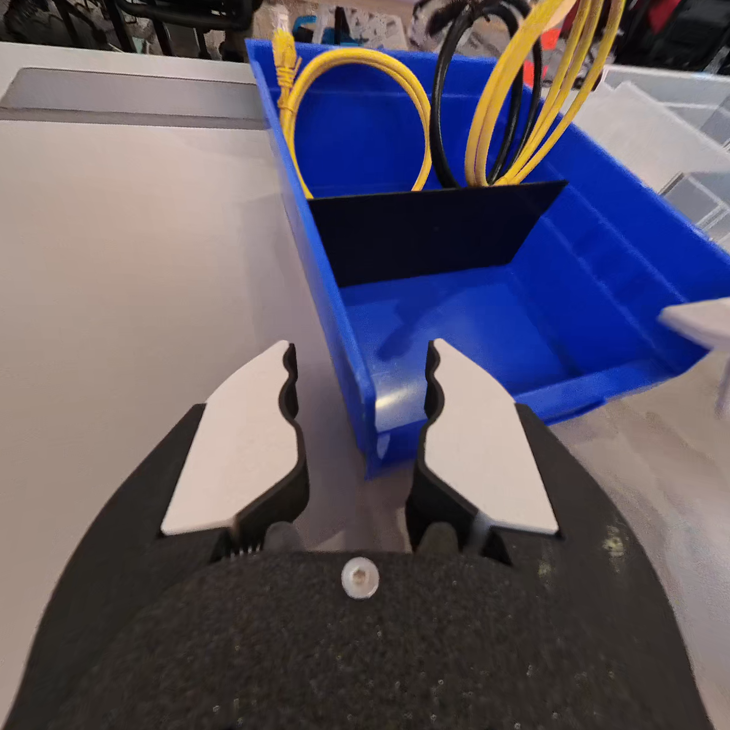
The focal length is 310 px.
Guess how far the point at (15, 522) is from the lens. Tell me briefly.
About 147 millimeters.
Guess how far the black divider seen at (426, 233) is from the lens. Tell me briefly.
About 223 millimeters.
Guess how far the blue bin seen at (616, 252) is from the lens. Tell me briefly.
About 204 millimeters.
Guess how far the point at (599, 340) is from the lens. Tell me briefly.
About 220 millimeters.
